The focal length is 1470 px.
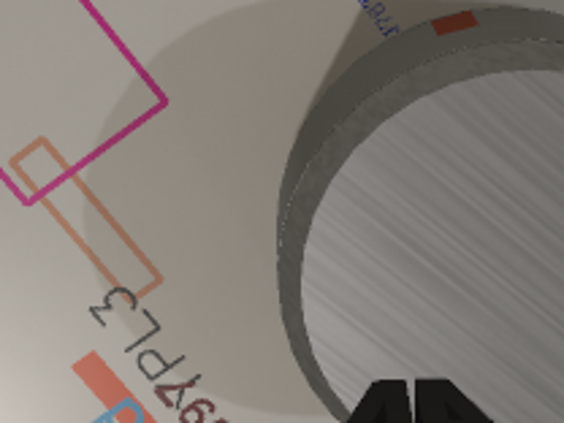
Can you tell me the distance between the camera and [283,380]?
0.300m

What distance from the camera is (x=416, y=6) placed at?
10.79 inches

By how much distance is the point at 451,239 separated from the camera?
0.253 m

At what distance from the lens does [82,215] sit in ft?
0.944

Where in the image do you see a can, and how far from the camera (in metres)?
(516,234), 0.252 metres
